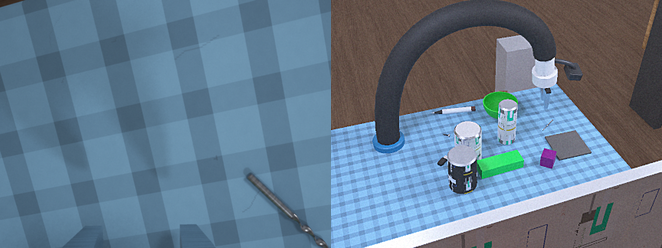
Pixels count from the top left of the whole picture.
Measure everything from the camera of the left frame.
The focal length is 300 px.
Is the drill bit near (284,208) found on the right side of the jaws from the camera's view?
yes

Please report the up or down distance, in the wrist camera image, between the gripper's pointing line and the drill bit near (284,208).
up by 0.1 centimetres

